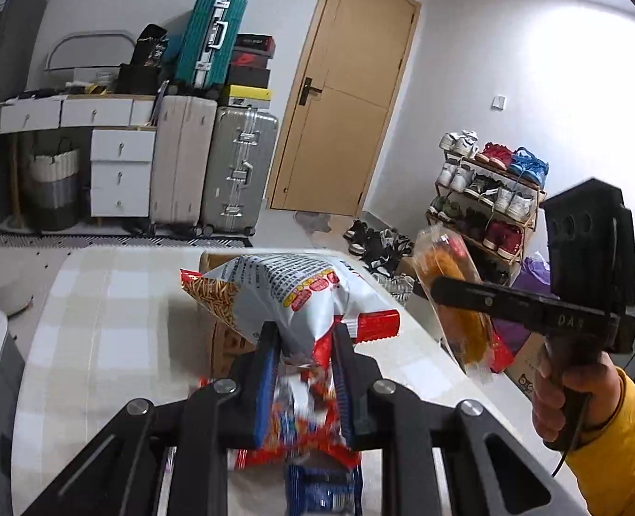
[INFO] estimated depth of pixel [168, 355] (metres): 0.43
[INFO] distant one of pixel [250, 454], pixel [199, 131]: pixel [199, 131]
[INFO] camera-to-pixel [200, 413] distance (metres): 0.06
[INFO] pixel [383, 266]-pixel [399, 149] closer to camera: pixel [383, 266]
[INFO] pixel [132, 225] depth estimate (metres): 1.90
[INFO] pixel [383, 266] ↔ pixel [399, 149] distance (metres): 1.76
[INFO] measured distance pixel [250, 454] to pixel [200, 413] (metres): 0.28
